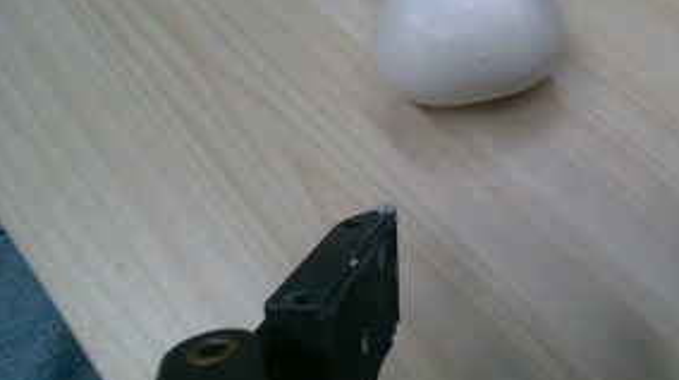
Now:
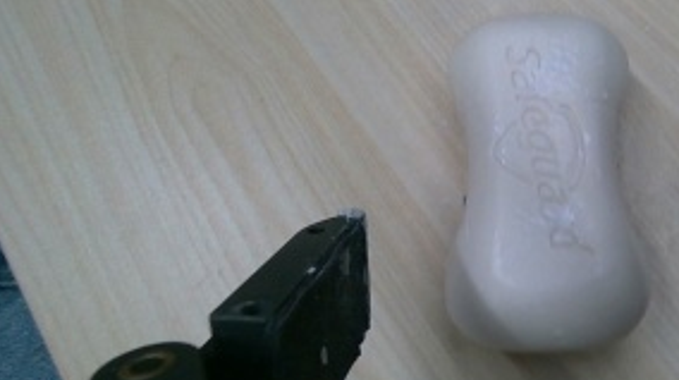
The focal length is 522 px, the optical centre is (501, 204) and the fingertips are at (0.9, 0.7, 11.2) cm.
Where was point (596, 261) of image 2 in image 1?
out of view
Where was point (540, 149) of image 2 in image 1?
out of view
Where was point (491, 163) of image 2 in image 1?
out of view
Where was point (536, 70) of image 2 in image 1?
out of view
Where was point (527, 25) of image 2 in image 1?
out of view
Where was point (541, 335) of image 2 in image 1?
[462, 60]
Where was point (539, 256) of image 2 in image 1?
out of view
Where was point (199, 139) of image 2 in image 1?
[133, 13]
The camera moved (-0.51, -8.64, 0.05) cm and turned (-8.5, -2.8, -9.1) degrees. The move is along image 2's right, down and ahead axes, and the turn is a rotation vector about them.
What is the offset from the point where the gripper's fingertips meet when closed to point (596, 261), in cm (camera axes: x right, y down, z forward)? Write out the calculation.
Same point in image 1: out of view, so can't triangulate
Depth by eye ≈ 12.2 cm
Right of the camera = (x - centre x) · depth / focal length = (596 - 501) · 12.2 / 522 = 2.2 cm
Down from the camera = (y - centre y) · depth / focal length = (261 - 204) · 12.2 / 522 = 1.3 cm
Offset = (right, down, depth) - fingertips = (2.2, 1.3, 12.2) - (0.9, 0.7, 11.2) = (1.3, 0.6, 1.0) cm
Is that point where the fingertips would close? maybe
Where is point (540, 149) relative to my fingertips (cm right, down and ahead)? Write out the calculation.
Same point in image 1: out of view, so can't triangulate
Depth by eye ≈ 12.8 cm
Right of the camera = (x - centre x) · depth / focal length = (540 - 501) · 12.8 / 522 = 1.0 cm
Down from the camera = (y - centre y) · depth / focal length = (149 - 204) · 12.8 / 522 = -1.3 cm
Offset = (right, down, depth) - fingertips = (1.0, -1.3, 12.8) - (0.9, 0.7, 11.2) = (0.1, -2.0, 1.6) cm
Is that point where the fingertips would close? no
